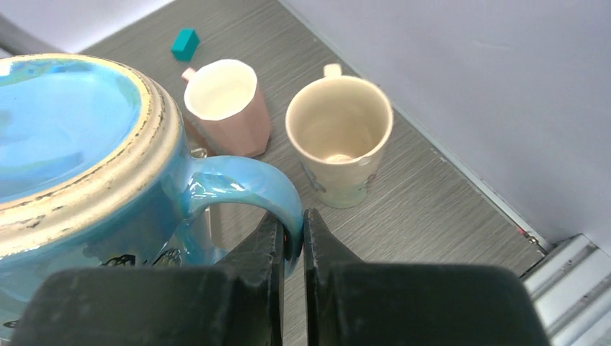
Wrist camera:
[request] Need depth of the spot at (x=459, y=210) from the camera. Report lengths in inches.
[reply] The camera is 14.3 inches from the spot at (x=459, y=210).
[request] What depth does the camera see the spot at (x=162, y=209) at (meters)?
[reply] Roughly 0.091 meters.
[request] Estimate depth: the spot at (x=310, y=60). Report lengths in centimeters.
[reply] It's 49.0 centimeters away.
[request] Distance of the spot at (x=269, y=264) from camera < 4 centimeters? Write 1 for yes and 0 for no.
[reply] 0
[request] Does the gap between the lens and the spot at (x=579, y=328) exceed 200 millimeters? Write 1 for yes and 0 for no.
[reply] 1
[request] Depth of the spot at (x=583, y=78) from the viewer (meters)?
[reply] The camera is 0.239 meters from the spot at (x=583, y=78).
